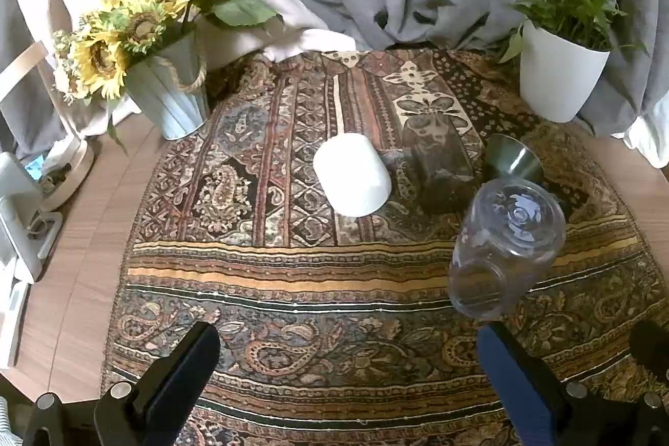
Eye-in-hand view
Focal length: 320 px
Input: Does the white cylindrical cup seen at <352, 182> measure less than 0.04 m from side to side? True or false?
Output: False.
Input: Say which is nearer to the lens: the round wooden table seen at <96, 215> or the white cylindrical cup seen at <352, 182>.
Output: The white cylindrical cup.
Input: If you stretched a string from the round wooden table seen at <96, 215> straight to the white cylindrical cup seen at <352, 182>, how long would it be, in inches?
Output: Roughly 16.4 in.
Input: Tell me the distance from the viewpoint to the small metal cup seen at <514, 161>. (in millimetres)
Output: Roughly 289 mm.
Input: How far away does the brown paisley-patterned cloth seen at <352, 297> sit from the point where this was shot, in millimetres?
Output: Roughly 279 mm.
